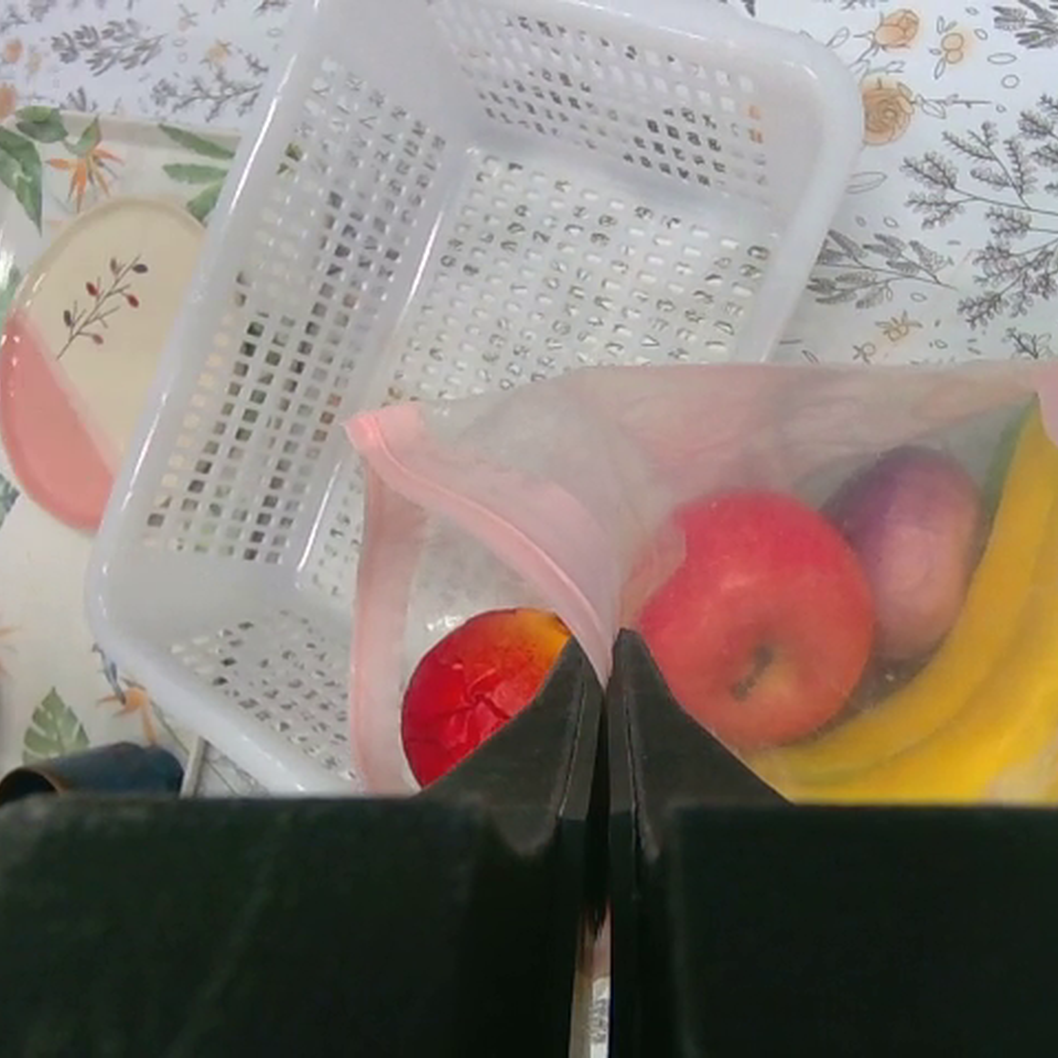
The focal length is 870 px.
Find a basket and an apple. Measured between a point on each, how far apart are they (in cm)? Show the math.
Basket: at (486, 192), depth ≈ 45.7 cm
Apple: at (754, 627), depth ≈ 24.3 cm
Offset across the image ≈ 23.4 cm
Depth offset = 45.7 - 24.3 = 21.4 cm
Distance = √(offset across the image² + depth offset²) = √(23.4² + 21.4²) = 31.7 cm
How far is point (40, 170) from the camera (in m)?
0.586
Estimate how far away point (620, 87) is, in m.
0.361
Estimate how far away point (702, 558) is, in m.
0.238
